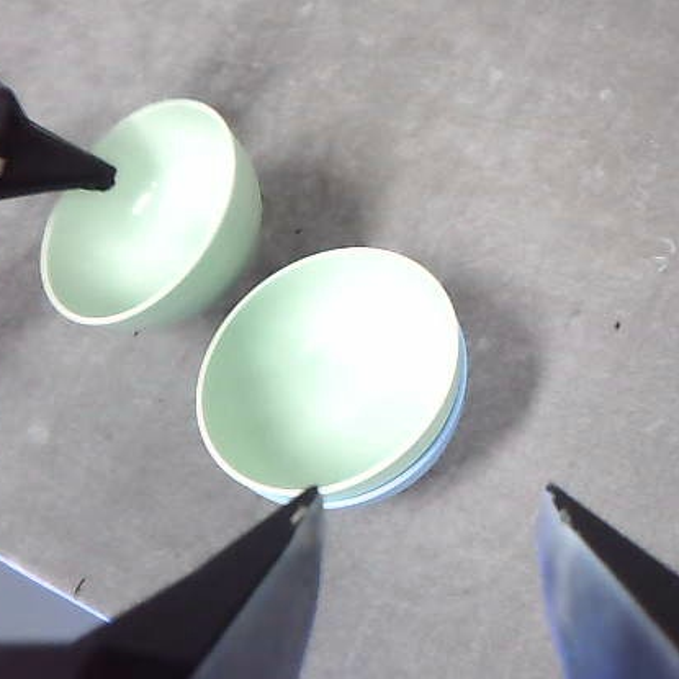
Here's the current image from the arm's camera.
With the gripper as reference, the pale green bowl at pixel (138, 254) sits to the left.
Along the gripper's pointing direction, the pale green bowl at pixel (138, 254) lies ahead of the fingertips by 347 millimeters.
